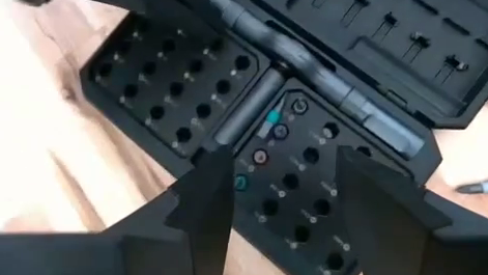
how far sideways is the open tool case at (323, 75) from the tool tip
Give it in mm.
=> Right by 19 mm
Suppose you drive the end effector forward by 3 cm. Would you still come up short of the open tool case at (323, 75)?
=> Yes
